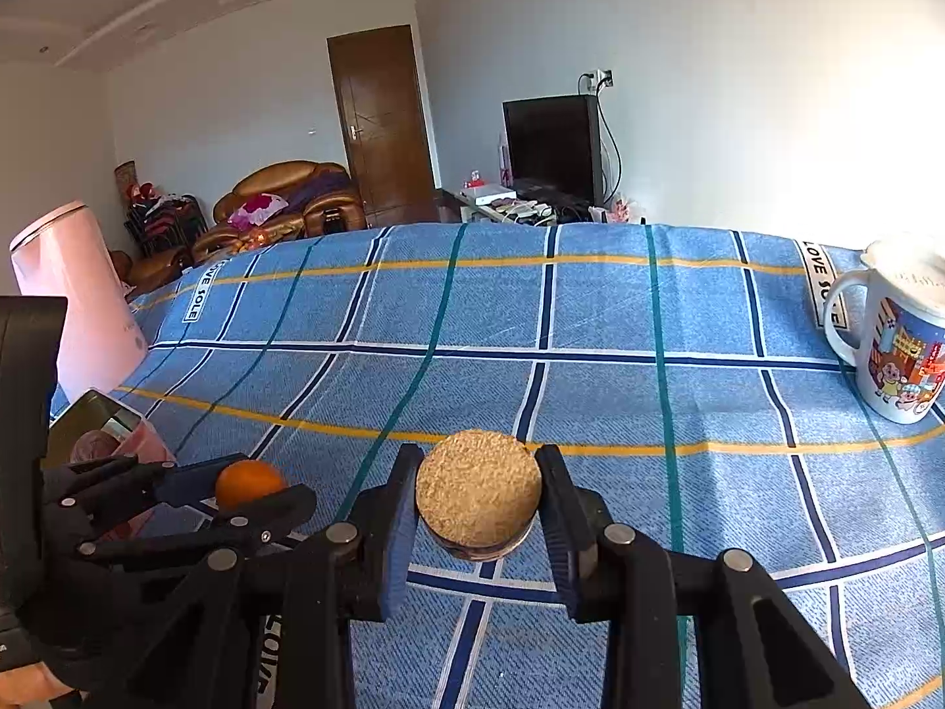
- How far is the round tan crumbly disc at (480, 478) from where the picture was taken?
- 10.2 cm
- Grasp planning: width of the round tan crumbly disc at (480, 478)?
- 3.2 cm
